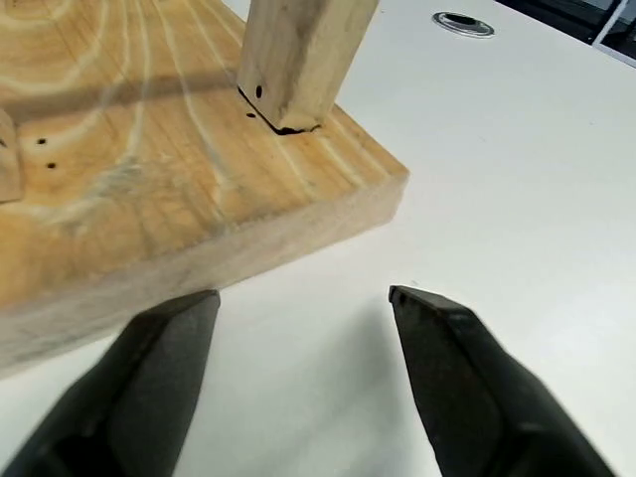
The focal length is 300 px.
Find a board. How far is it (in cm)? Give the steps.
Location: (164, 193)
Endpoints: (24, 186), (402, 186)
Size in the image = 402 − 24 = 378 px
Real size ≈ 13.5 cm
Distance from the camera = focal length × real size ÷ size in the image = 300 × 13.5 ÷ 378 = 10.7 cm
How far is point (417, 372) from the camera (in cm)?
8.0
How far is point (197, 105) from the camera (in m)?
0.13
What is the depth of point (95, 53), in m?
0.15
